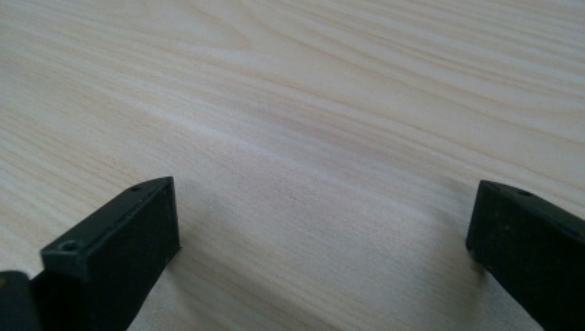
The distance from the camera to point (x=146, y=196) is 0.067 metres.
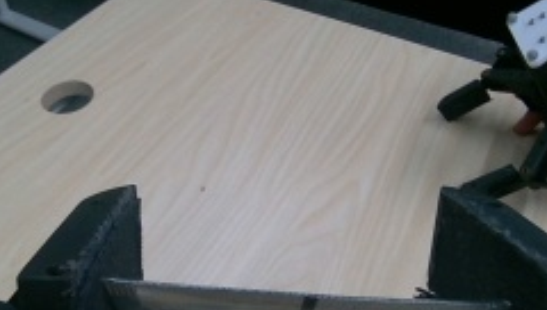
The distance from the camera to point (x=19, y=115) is 0.447 metres.
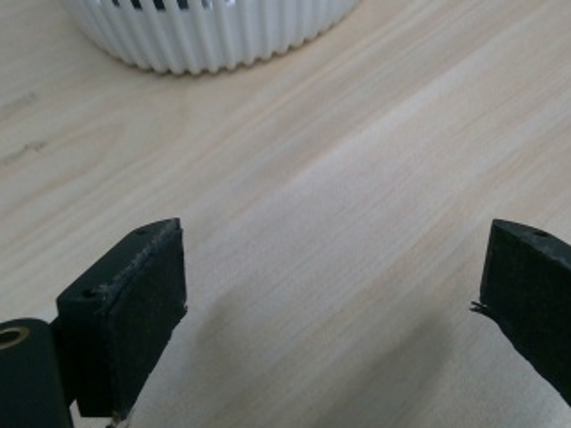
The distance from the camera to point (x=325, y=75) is 0.162 metres.
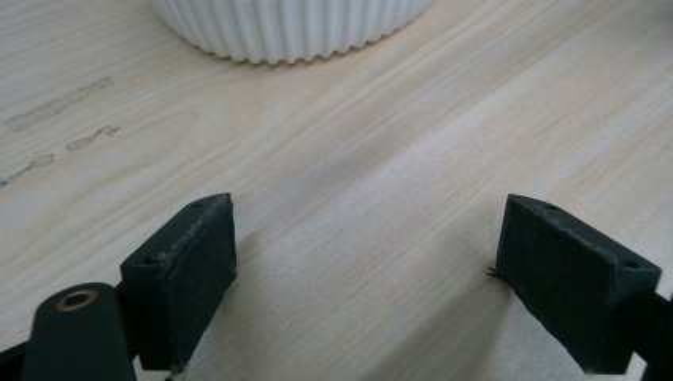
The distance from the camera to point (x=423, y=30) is 0.157 metres.
